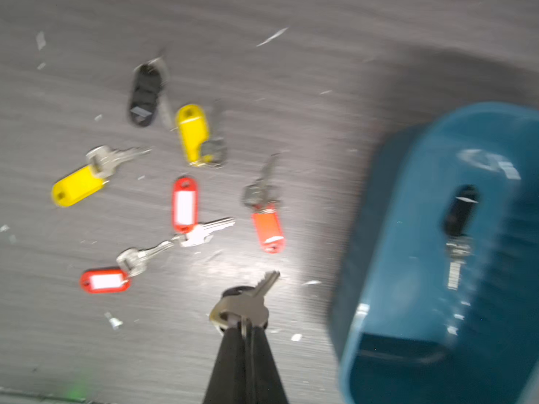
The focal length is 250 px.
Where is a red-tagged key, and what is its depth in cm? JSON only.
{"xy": [185, 194], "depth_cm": 22.2}
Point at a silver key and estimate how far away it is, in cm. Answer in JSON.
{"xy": [134, 258], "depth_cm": 23.7}
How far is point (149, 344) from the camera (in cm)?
25.9
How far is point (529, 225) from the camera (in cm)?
21.6
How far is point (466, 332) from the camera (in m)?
0.252
